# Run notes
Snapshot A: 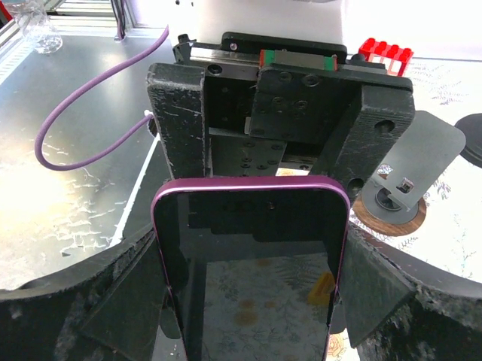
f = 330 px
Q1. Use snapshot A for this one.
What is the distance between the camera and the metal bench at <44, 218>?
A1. 429 mm

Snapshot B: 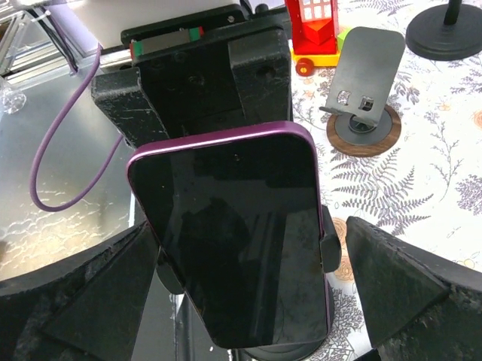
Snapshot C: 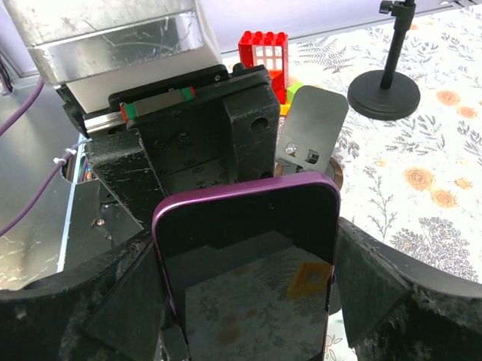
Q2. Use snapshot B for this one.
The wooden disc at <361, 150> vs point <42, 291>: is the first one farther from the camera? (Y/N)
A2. Y

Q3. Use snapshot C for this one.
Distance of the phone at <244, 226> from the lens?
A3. 121 mm

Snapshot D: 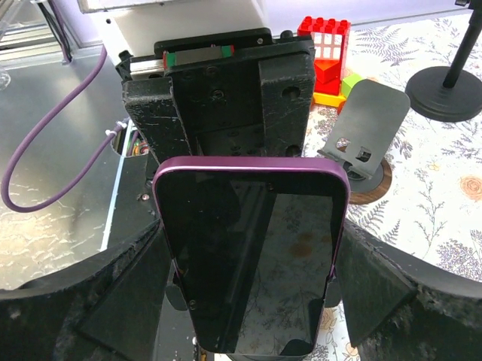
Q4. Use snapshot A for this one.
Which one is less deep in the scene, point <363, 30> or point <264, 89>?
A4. point <264, 89>

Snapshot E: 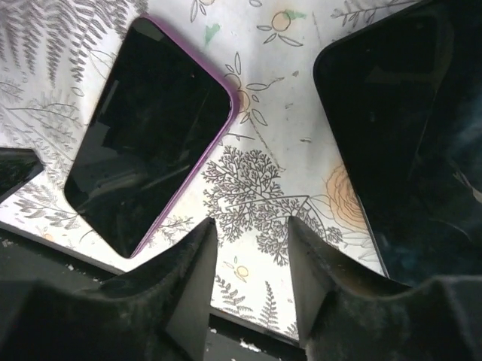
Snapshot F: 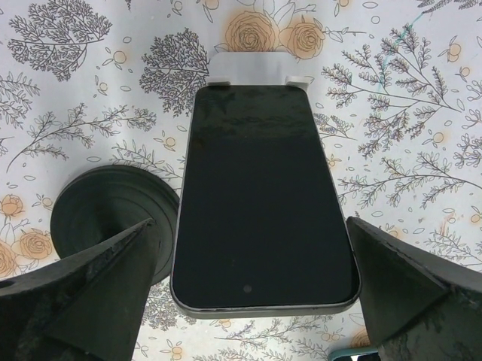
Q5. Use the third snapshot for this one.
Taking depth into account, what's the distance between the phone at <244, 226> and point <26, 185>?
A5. 508 mm

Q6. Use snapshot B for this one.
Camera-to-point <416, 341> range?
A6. 83 mm

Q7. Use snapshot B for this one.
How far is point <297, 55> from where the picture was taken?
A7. 503 mm

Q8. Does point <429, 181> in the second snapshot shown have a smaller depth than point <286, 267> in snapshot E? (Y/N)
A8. N

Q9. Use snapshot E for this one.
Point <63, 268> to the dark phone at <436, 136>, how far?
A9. 289 mm

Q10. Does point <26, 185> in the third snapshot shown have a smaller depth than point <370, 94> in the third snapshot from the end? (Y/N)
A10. N

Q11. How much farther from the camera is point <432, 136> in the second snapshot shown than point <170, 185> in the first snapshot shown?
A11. 277 mm

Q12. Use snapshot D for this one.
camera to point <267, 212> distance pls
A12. 117 mm

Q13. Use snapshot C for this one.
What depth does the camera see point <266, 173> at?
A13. 157 mm

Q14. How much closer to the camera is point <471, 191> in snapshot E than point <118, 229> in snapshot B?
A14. 330 mm

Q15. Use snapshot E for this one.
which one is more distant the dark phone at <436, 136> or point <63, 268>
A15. point <63, 268>

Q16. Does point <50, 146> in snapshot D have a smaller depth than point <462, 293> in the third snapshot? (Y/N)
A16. N

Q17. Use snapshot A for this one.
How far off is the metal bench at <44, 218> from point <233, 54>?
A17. 405 mm

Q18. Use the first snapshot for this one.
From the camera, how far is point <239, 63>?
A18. 123 mm

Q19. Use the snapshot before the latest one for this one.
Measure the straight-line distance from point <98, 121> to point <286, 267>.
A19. 142 mm

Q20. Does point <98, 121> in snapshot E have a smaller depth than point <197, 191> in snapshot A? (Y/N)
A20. N

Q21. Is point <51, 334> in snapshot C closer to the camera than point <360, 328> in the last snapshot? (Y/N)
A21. Y

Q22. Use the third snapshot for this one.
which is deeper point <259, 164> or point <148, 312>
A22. point <259, 164>

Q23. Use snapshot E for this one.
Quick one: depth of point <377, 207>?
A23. 145 mm

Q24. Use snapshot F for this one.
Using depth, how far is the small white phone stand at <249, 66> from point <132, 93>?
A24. 92 mm

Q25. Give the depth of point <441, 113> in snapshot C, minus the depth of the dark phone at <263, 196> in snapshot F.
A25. 346 mm

